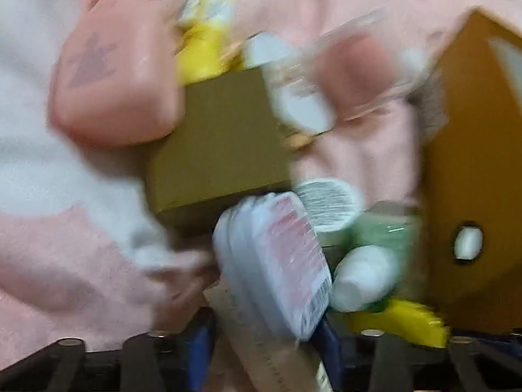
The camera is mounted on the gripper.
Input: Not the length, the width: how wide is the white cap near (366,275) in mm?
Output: The white cap near (366,275) is roughly 22 mm across.
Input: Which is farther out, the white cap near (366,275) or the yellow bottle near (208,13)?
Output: Between the white cap near (366,275) and the yellow bottle near (208,13), the one lying at greater depth is the yellow bottle.
